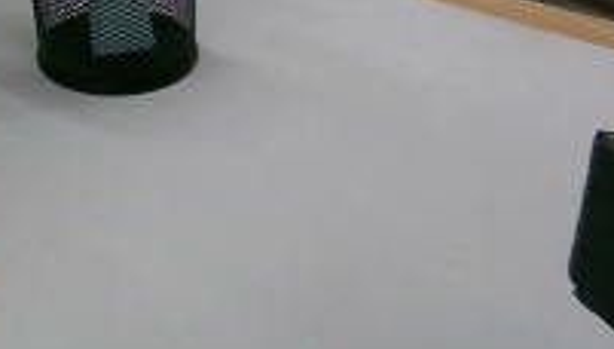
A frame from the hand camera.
1. I need to know which is nearer the camera, the spot at <548, 304> or the spot at <44, 344>.
the spot at <44, 344>
2. I need to know which is nearer the camera, the spot at <606, 240> or the spot at <303, 197>.
the spot at <606, 240>
3. I need to know which is nearer the camera, the spot at <248, 16> or the spot at <603, 326>.
the spot at <603, 326>
4. Estimate the true distance between the spot at <606, 240> and the spot at <44, 344>.
0.161 metres
5. Depth to the spot at <511, 65>, please.
0.375 metres
6. Estimate, in the real 3D scene, the distance from the spot at <511, 65> to the spot at <548, 304>.
0.173 metres
7. Estimate the distance that separates the spot at <248, 16> and the spot at <603, 326>.
0.247 metres
